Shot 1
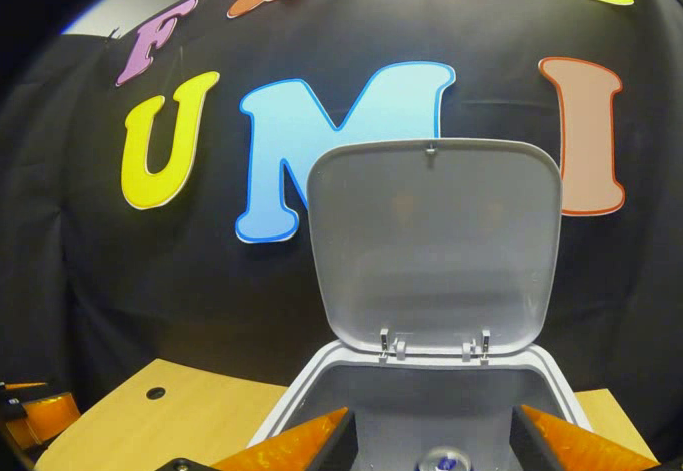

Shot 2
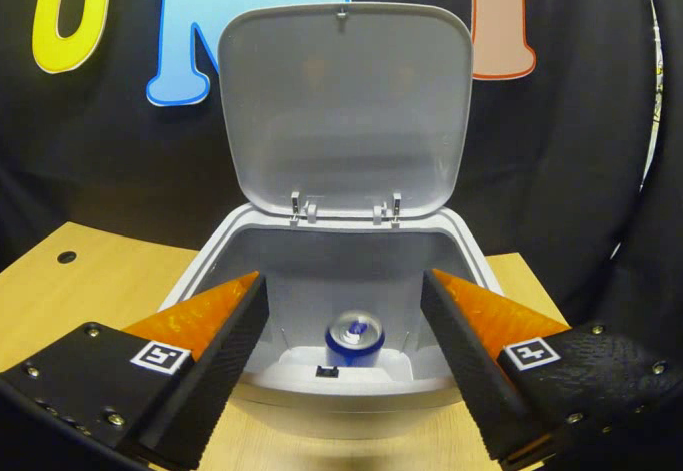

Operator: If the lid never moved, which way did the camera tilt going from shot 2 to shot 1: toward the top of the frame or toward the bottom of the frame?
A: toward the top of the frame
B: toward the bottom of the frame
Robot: A
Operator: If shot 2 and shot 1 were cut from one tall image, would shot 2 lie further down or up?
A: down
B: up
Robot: A
